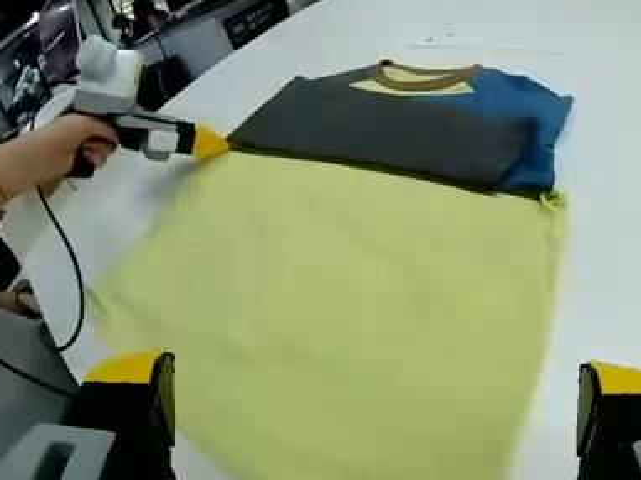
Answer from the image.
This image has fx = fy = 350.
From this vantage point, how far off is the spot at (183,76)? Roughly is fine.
About 225 centimetres from the camera.

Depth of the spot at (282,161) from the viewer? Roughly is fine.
34 centimetres or so.

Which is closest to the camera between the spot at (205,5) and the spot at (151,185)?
Closer: the spot at (151,185)

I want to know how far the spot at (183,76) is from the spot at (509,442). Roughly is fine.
roughly 270 centimetres

